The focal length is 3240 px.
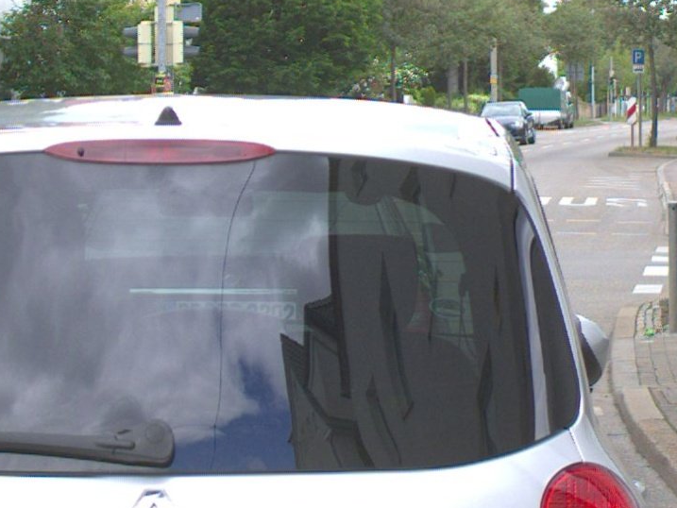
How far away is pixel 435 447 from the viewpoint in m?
4.79

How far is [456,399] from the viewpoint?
487 cm

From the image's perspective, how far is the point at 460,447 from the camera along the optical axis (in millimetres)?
4775

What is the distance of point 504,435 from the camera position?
15.9ft
